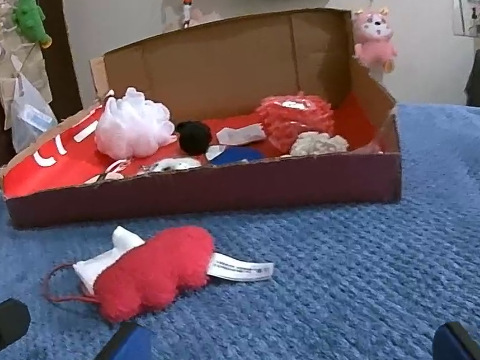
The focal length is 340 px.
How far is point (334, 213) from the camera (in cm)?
22.9
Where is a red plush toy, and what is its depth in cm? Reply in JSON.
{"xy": [150, 274], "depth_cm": 16.3}
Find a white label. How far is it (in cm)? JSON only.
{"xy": [228, 269], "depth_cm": 18.5}
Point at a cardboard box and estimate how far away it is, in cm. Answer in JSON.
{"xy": [219, 69], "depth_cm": 42.1}
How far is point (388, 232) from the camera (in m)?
0.206
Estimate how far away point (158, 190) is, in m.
0.228
